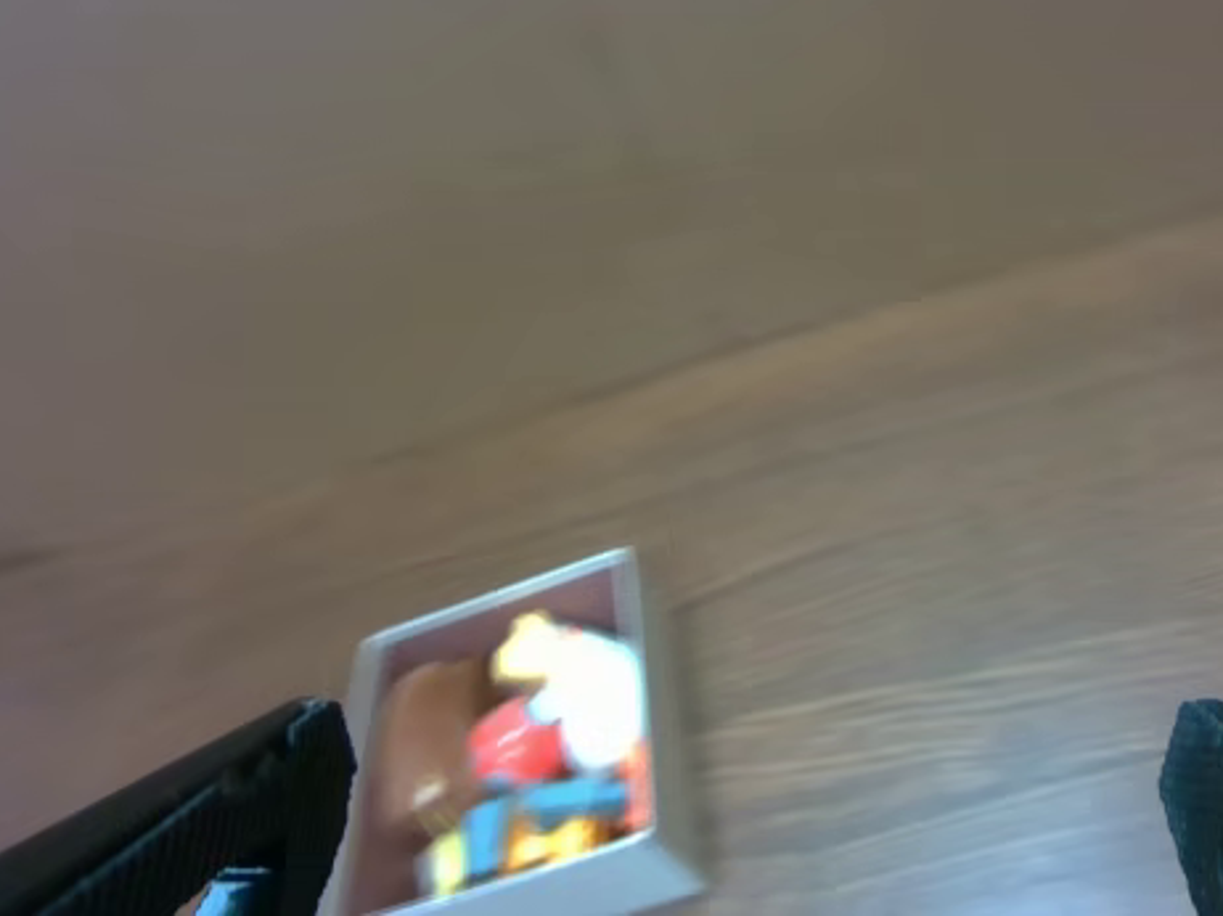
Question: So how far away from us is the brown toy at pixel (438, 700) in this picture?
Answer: 54.5 cm

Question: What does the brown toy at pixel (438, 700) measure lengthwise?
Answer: 10.4 cm

